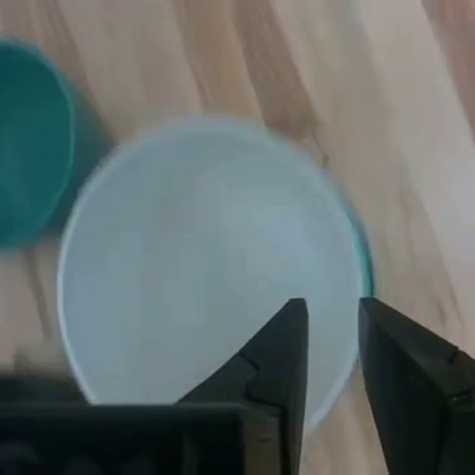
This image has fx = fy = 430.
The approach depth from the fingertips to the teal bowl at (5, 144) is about 9.8 in.
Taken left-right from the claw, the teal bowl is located 9.5 in left.
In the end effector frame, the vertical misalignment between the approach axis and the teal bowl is 0.3 in up.
